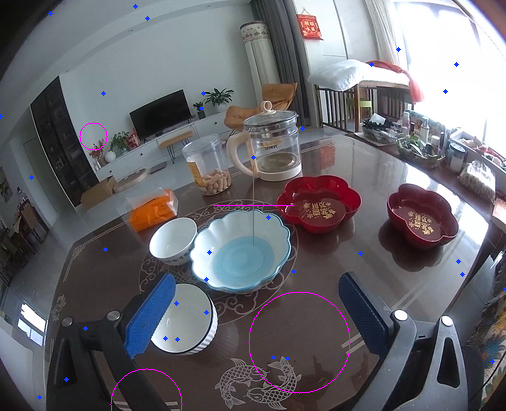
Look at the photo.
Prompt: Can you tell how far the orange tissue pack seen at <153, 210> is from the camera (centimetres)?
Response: Measured from the camera, the orange tissue pack seen at <153, 210> is 50.5 cm away.

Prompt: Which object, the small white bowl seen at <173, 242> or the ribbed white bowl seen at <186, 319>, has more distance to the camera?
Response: Between the small white bowl seen at <173, 242> and the ribbed white bowl seen at <186, 319>, the one lying at greater depth is the small white bowl.

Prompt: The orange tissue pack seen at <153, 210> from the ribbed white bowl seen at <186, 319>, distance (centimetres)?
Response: Measured point to point, the orange tissue pack seen at <153, 210> and the ribbed white bowl seen at <186, 319> are 35.7 cm apart.

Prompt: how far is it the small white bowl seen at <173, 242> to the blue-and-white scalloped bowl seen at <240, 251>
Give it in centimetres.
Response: Going straight from the small white bowl seen at <173, 242> to the blue-and-white scalloped bowl seen at <240, 251> covers 15.6 cm.

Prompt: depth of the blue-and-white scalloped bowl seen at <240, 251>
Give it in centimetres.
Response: From where the picture was taken, the blue-and-white scalloped bowl seen at <240, 251> is about 37.3 cm away.

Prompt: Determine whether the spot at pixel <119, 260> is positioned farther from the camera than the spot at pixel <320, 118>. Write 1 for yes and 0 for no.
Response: 0

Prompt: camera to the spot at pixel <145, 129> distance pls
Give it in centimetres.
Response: The spot at pixel <145, 129> is at a depth of 237.7 cm.

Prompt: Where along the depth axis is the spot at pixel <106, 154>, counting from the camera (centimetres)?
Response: The range from the camera to the spot at pixel <106, 154> is 224.6 cm.

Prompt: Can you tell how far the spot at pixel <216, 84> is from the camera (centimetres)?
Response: The spot at pixel <216, 84> sits 240.3 cm from the camera.

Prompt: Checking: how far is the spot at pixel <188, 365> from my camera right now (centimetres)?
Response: The distance from the camera to the spot at pixel <188, 365> comes out to 22.4 cm.

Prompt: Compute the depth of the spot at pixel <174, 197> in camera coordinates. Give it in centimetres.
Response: From the viewpoint of this photo, the spot at pixel <174, 197> is 56.0 cm away.

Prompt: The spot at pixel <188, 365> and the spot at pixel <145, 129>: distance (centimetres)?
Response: A string stretched from the spot at pixel <188, 365> to the spot at pixel <145, 129> would measure 308.3 cm.

